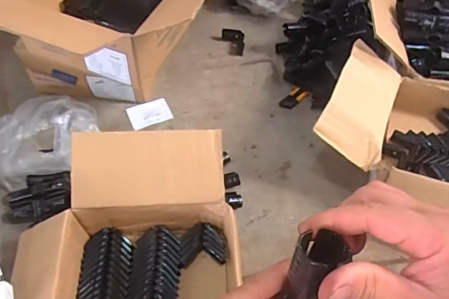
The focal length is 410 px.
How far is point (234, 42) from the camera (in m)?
1.10
